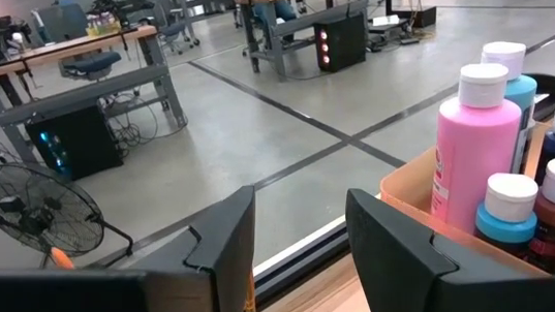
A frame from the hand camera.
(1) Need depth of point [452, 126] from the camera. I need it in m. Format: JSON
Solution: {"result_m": 0.23}
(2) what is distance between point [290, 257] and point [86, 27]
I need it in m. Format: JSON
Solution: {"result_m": 3.25}
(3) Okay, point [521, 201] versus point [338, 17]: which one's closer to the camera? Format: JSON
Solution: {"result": "point [521, 201]"}
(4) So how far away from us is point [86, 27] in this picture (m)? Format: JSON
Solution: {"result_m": 2.82}
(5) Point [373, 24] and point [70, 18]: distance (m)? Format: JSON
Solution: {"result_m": 2.90}
